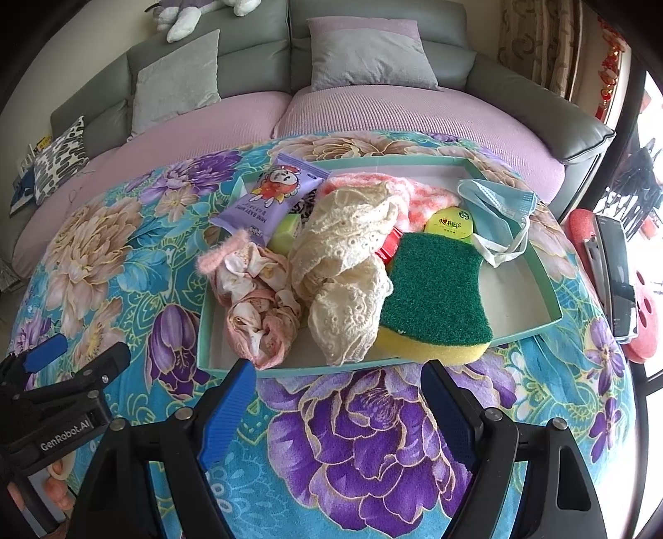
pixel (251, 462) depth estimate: 144 mm
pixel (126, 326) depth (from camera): 208 mm
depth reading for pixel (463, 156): 327 mm
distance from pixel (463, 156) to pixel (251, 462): 464 mm
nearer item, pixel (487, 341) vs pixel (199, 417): pixel (199, 417)
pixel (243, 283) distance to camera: 166 mm
